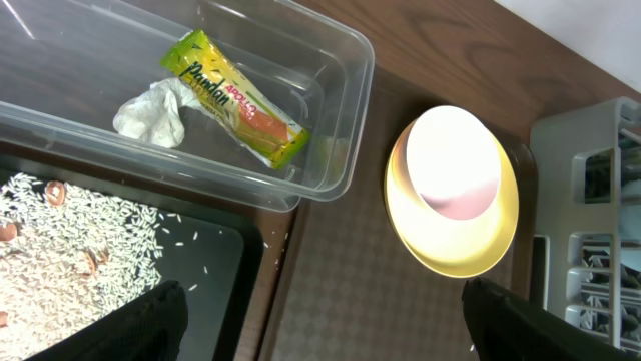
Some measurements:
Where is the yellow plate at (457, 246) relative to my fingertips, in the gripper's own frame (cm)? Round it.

right: 15 / down: 16 / forward: 23

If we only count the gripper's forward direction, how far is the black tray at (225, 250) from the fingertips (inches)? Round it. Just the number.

6

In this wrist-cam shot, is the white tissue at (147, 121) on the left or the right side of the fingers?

left

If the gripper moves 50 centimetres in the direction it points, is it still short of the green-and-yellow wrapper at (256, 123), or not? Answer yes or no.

No

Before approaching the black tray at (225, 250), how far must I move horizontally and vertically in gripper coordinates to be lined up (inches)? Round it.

left: 3 / down: 4

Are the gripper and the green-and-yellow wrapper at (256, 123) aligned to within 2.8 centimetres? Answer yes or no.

No

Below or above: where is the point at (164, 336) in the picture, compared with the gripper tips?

Below

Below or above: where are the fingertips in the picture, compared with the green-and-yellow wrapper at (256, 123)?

Below

